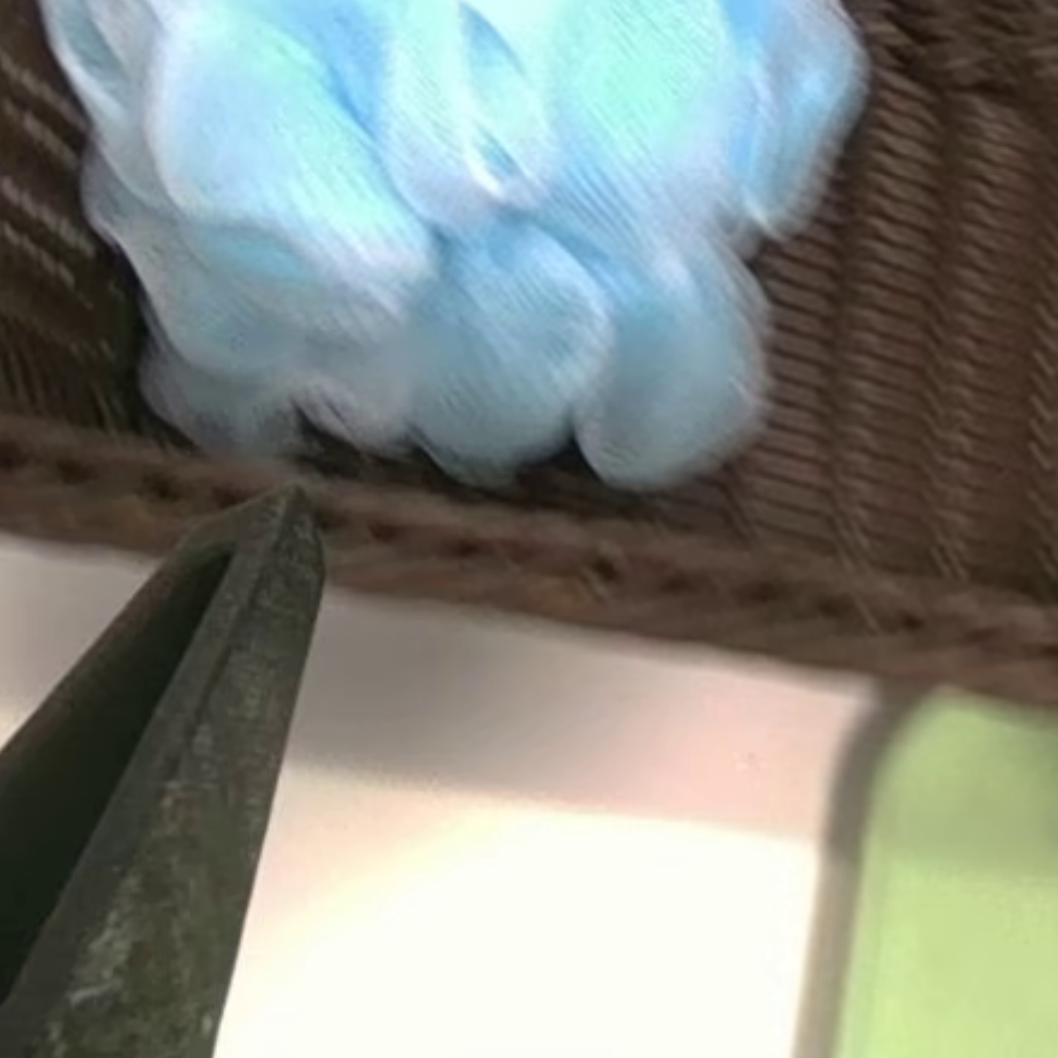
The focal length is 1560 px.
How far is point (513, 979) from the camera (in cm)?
30.5
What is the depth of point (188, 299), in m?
0.25
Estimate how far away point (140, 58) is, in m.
0.24
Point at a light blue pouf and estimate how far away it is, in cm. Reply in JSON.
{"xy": [455, 99], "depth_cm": 22.9}
